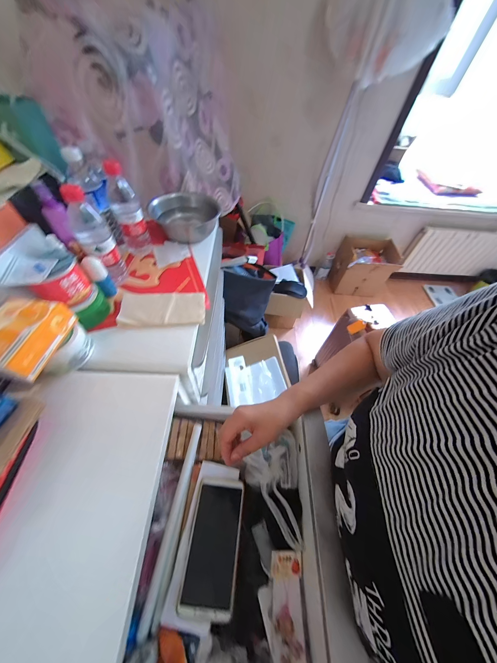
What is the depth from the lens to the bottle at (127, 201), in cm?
53.1
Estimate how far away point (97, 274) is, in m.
0.46
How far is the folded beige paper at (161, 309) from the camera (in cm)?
49.1
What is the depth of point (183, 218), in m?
0.63
